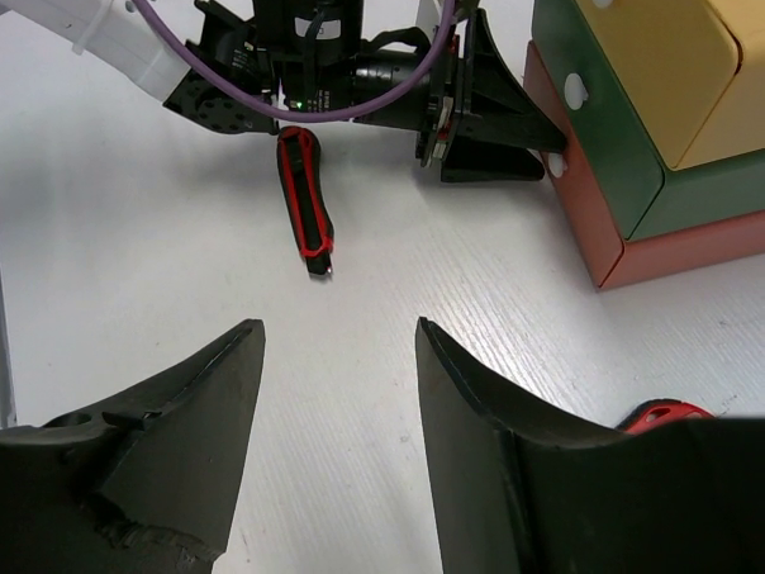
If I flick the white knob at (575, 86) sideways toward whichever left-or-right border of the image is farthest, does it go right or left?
left
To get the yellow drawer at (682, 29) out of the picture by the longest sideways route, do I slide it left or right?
left
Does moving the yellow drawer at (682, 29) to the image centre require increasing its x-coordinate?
no
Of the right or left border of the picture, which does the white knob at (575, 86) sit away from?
left
